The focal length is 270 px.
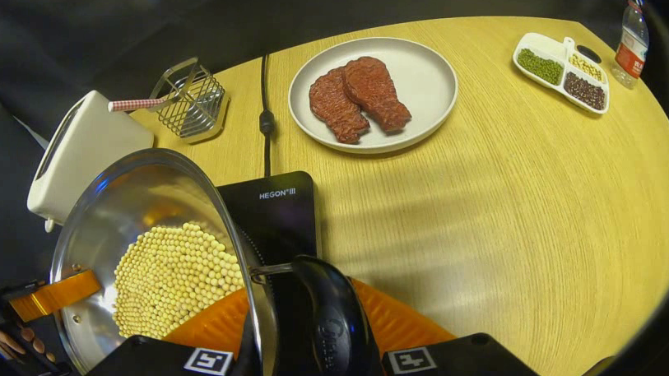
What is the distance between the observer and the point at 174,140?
383 millimetres

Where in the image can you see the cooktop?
[272, 208]

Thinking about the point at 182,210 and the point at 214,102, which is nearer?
the point at 182,210

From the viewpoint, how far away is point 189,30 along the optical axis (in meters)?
0.353

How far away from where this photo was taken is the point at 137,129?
13.74 inches

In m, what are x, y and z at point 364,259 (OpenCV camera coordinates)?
(0.028, 0.074, 0.233)

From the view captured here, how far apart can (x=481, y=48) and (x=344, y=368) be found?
0.447 metres

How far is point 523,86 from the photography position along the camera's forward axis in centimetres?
25.7

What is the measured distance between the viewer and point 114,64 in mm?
373

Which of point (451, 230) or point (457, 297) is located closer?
point (457, 297)

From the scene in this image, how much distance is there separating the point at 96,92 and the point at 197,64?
0.184 meters

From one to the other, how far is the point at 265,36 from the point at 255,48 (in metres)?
0.037

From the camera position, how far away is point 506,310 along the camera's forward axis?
0.556ft

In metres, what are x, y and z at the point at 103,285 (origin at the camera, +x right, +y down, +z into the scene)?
(-0.239, 0.124, 0.180)

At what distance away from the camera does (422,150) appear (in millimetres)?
266

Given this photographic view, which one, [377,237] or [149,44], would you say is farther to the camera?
[149,44]

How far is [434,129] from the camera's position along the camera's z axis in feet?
0.820

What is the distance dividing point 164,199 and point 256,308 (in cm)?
15.0
